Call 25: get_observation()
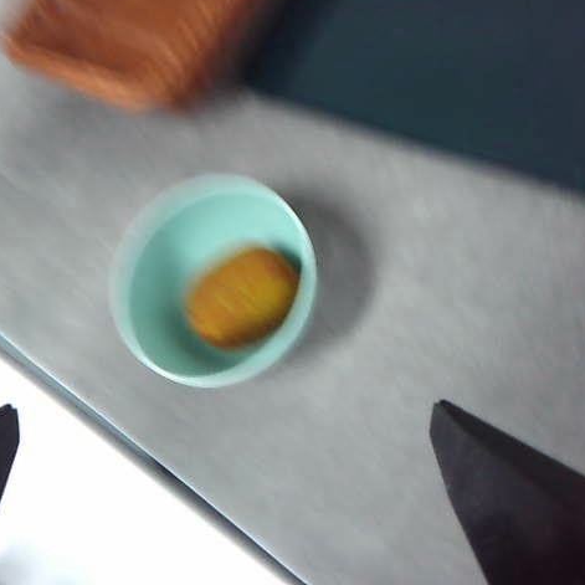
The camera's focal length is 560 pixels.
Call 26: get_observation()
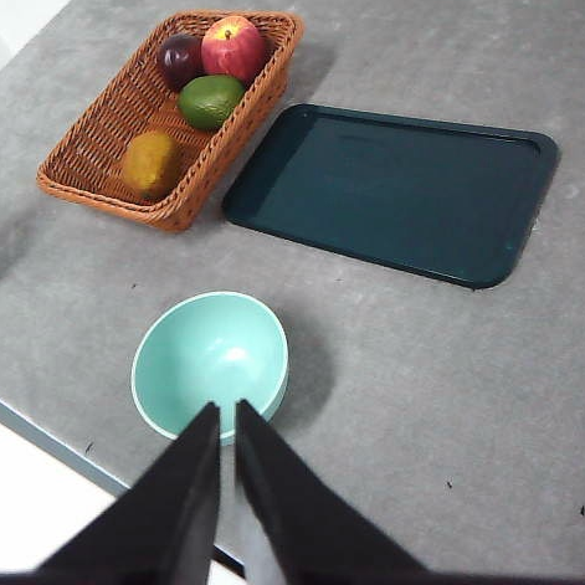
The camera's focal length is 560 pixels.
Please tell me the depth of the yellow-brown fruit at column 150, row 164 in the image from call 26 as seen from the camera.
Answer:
21.5 inches
